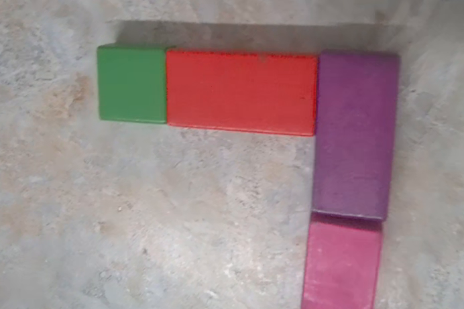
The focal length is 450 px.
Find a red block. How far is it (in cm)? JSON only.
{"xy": [226, 91], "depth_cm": 18.0}
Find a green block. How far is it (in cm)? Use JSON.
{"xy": [133, 66], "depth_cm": 18.7}
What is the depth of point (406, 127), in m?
0.182
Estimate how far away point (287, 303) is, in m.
0.207
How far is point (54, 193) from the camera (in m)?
0.227
